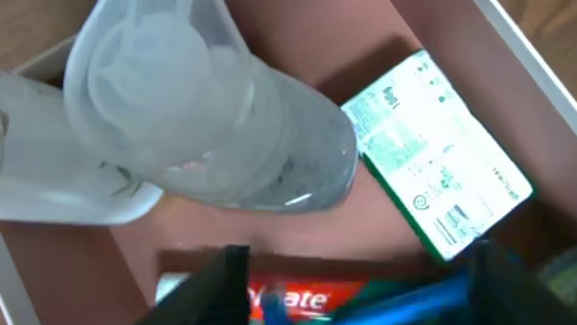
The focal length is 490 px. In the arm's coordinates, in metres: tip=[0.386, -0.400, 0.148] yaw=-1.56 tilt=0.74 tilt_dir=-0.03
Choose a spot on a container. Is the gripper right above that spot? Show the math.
Container: at (547, 83)
Spot straight below the gripper: (333, 251)
Offset right in the image ≈ 0.072 m
Offset up in the image ≈ 0.057 m
Image right, in the arm's axes = (cos(yaw), sin(yaw)) = (cos(-1.56), sin(-1.56)) = (0.011, -1.000)
Image up, in the arm's axes = (-sin(yaw), cos(yaw)) = (1.000, 0.011)
Move = offset right × image right + offset up × image up = 0.072 × (0.011, -1.000) + 0.057 × (1.000, 0.011) = (0.058, -0.071) m
Goal = tip + move = (0.386, -0.400) + (0.058, -0.071) = (0.444, -0.471) m
Distance to move = √(0.058² + (-0.071)²) = 0.092 m
Lined up (within 0.02 m)? 0.092 ≥ 0.02, so no
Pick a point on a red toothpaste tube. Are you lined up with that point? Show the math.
Red toothpaste tube: at (301, 301)
Spot straight below the gripper: (333, 251)
Offset right in the image ≈ -0.014 m
Offset up in the image ≈ -0.021 m
Image right, in the arm's axes = (cos(yaw), sin(yaw)) = (cos(-1.56), sin(-1.56)) = (0.011, -1.000)
Image up, in the arm's axes = (-sin(yaw), cos(yaw)) = (1.000, 0.011)
Move = offset right × image right + offset up × image up = -0.014 × (0.011, -1.000) + (-0.021) × (1.000, 0.011) = (-0.021, 0.014) m
Goal = tip + move = (0.386, -0.400) + (-0.021, 0.014) = (0.365, -0.386) m
Distance to move = √((-0.021)² + 0.014²) = 0.025 m
Lined up (within 0.02 m)? 0.025 ≥ 0.02, so no
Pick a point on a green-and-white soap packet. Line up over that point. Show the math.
Green-and-white soap packet: at (443, 163)
Spot straight below the gripper: (333, 251)
Offset right in the image ≈ 0.047 m
Offset up in the image ≈ 0.038 m
Image right, in the arm's axes = (cos(yaw), sin(yaw)) = (cos(-1.56), sin(-1.56)) = (0.011, -1.000)
Image up, in the arm's axes = (-sin(yaw), cos(yaw)) = (1.000, 0.011)
Move = offset right × image right + offset up × image up = 0.047 × (0.011, -1.000) + 0.038 × (1.000, 0.011) = (0.039, -0.047) m
Goal = tip + move = (0.386, -0.400) + (0.039, -0.047) = (0.425, -0.447) m
Distance to move = √(0.039² + (-0.047)²) = 0.061 m
Lined up to begin with (within 0.02 m)? 0.061 ≥ 0.02, so no
